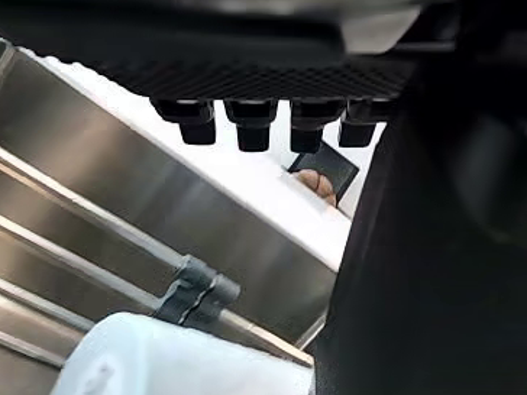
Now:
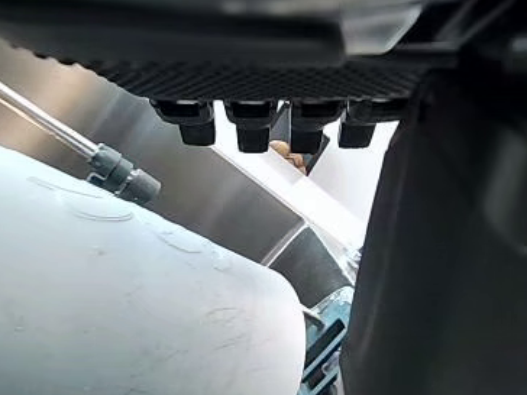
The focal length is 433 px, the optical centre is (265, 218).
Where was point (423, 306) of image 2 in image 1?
on the gripper
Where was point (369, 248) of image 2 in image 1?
on the gripper
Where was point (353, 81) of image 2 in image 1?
on the gripper
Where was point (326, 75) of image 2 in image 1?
on the gripper
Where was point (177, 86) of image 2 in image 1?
on the gripper
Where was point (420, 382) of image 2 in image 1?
on the gripper
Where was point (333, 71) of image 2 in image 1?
on the gripper
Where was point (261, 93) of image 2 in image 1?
on the gripper
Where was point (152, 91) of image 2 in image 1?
on the gripper
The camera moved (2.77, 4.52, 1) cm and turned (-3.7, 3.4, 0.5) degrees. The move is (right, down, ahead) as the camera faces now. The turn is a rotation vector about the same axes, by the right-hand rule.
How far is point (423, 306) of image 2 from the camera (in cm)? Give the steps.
Match in image 1: it moves with the camera, so can't triangulate
Depth ≈ 5.5 cm
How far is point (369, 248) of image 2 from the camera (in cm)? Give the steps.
Match in image 1: it moves with the camera, so can't triangulate
Depth ≈ 6.6 cm
